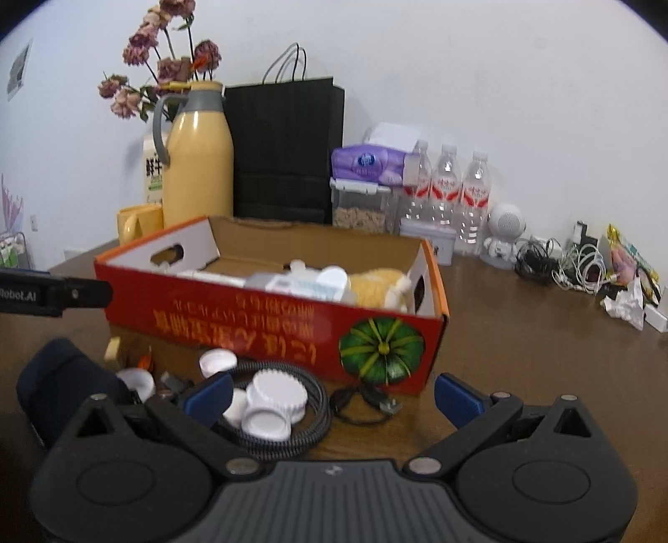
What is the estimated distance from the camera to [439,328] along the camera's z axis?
197mm

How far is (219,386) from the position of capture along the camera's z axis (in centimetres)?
11.6

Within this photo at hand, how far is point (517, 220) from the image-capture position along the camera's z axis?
1.756 feet

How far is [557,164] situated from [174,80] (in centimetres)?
83.3

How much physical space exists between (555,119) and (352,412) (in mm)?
727

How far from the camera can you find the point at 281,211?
0.60 metres

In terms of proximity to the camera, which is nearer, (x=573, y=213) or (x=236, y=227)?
(x=236, y=227)

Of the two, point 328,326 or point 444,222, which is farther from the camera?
point 444,222

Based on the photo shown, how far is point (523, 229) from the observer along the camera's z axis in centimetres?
54.3

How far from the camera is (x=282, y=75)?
57.3 centimetres

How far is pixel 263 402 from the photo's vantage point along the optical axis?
0.592ft

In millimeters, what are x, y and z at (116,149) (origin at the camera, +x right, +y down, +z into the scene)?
(-721, -503, 743)

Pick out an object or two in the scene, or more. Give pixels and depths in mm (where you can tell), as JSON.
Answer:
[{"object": "yellow plush toy", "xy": [376, 282], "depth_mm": 271}, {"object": "white-capped bottle", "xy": [309, 284], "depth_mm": 234}, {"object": "black plug", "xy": [376, 402], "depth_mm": 210}, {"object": "coiled braided cable", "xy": [304, 425]}]

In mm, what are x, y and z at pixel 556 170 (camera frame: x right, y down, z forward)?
(496, -296, 518)

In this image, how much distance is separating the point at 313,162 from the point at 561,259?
0.55m

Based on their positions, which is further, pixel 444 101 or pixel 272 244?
pixel 444 101

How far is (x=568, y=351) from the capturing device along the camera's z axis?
0.30 meters

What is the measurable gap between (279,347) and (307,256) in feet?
0.76
